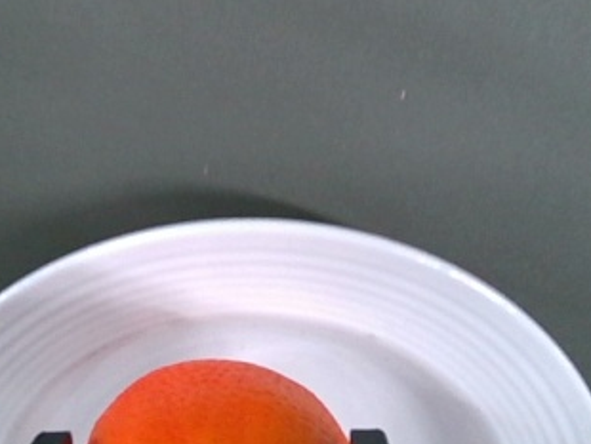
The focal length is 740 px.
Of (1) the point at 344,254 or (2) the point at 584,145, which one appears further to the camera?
(2) the point at 584,145

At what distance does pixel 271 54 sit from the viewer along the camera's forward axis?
0.204 metres

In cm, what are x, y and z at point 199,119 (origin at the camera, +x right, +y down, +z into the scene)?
(-2.8, -2.9, 21.0)

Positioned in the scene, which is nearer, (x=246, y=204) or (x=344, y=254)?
(x=344, y=254)

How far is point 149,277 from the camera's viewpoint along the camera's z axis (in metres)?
0.194

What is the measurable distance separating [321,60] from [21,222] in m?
0.101

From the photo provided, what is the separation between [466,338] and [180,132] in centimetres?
9.9

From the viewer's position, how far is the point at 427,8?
202 millimetres

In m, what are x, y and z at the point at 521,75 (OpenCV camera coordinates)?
(0.063, -0.041, 0.210)

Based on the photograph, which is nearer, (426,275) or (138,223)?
(426,275)

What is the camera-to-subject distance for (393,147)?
0.708 feet

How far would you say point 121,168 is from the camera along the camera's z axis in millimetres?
214

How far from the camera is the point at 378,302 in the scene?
201 mm

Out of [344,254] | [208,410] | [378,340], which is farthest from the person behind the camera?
[378,340]

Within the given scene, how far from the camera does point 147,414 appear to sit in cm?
15.6

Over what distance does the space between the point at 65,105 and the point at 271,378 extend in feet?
0.321

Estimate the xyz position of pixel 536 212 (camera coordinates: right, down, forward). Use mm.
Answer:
(72, -3, 226)

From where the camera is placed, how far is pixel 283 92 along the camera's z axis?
20.8cm

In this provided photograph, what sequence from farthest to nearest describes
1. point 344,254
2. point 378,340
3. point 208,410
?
point 378,340
point 344,254
point 208,410

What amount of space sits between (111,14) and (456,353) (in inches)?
5.26

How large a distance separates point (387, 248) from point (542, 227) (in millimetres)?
63

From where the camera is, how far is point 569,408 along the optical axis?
0.701ft

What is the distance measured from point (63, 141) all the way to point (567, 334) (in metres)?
0.168
